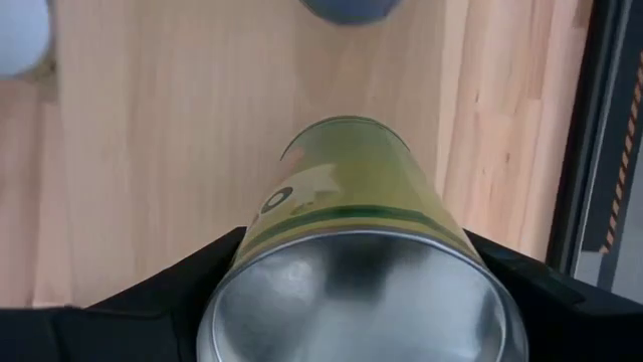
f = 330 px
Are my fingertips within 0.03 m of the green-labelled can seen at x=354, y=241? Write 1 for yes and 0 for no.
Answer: 0
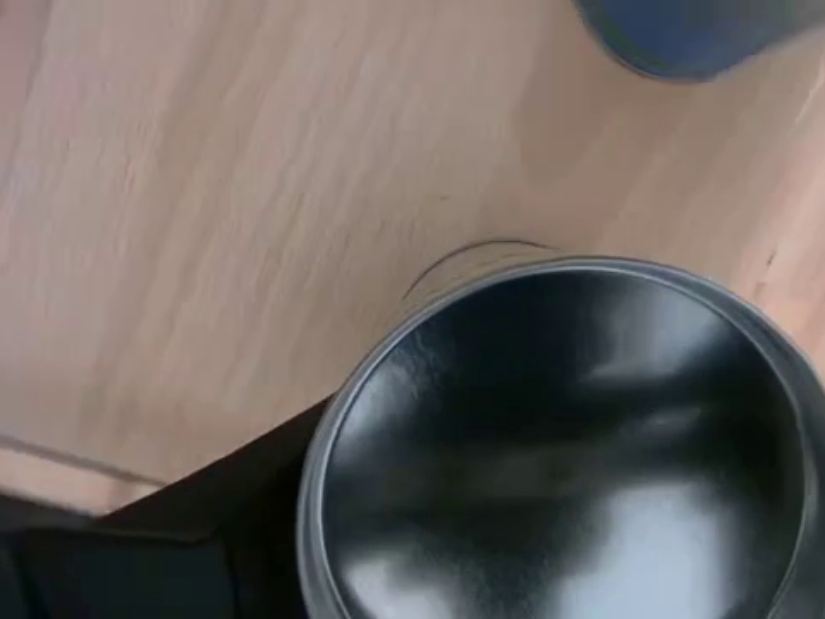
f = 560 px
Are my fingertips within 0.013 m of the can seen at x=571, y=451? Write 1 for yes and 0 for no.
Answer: 0
